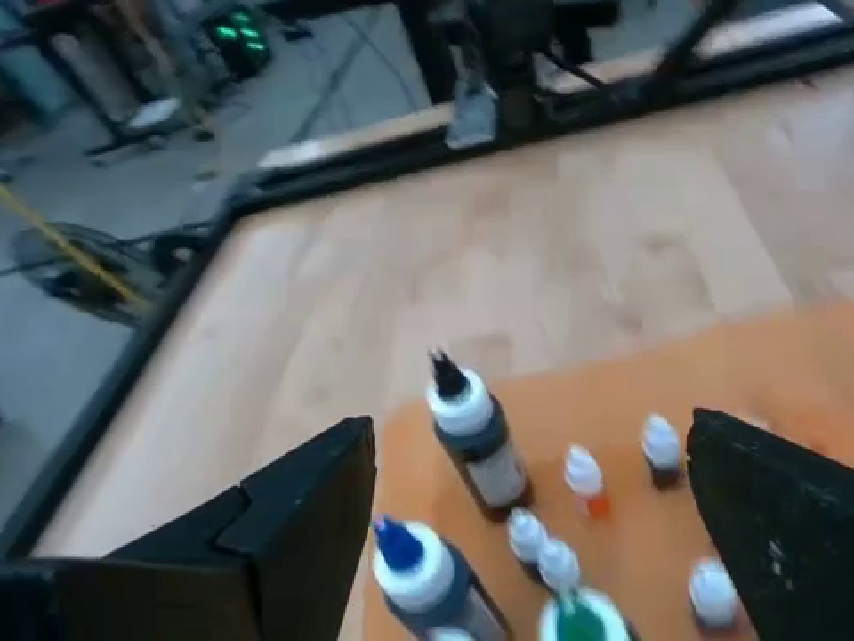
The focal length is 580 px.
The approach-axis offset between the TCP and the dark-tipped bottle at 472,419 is 13 cm.
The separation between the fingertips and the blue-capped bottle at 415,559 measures 12 cm.
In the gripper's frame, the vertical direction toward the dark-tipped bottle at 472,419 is down.
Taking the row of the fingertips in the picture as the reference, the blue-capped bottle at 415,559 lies below it.
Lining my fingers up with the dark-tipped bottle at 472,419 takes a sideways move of 1 cm to the left.
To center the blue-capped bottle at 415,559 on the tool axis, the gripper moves 3 cm to the left and 9 cm down.
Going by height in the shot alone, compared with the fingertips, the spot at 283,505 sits lower.
